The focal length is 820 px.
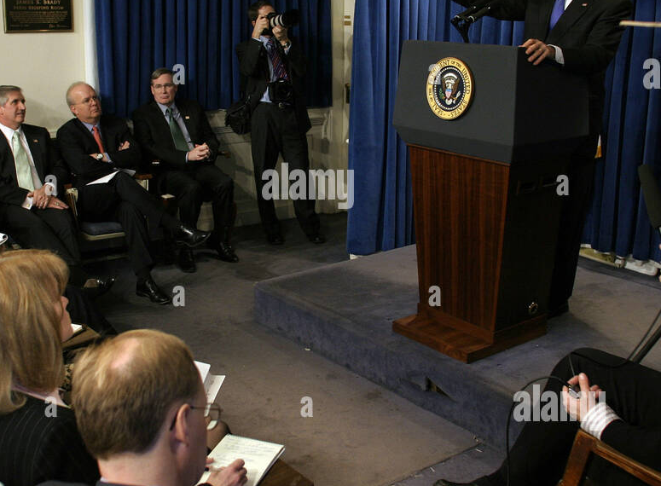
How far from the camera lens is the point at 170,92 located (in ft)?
17.3

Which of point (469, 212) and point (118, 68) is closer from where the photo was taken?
point (469, 212)

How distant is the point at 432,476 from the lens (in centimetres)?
278

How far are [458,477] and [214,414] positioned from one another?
841mm

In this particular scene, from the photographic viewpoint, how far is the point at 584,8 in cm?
305

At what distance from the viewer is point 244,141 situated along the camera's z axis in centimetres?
607

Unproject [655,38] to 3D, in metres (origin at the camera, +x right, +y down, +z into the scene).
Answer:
(1.57, -0.99, 4.00)

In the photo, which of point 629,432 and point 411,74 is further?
point 411,74

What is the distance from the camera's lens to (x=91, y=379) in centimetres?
140

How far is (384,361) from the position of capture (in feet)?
11.0

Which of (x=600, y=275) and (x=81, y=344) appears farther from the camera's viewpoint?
(x=600, y=275)

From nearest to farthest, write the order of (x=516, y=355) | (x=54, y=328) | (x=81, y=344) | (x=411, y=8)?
(x=54, y=328), (x=81, y=344), (x=516, y=355), (x=411, y=8)

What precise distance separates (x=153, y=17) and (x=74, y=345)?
11.5 feet

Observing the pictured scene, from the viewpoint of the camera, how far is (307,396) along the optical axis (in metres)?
3.37

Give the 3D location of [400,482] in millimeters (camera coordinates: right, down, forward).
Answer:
(230, 788, 2741)

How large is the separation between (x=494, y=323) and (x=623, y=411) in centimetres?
84

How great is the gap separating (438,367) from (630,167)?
179cm

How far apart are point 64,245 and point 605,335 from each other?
280cm

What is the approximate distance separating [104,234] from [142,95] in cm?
130

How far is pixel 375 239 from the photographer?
5261 mm

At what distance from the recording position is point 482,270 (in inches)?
117

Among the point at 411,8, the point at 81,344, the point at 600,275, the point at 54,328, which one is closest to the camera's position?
the point at 54,328

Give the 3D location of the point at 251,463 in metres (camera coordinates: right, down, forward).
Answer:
(-0.18, 0.50, 1.88)
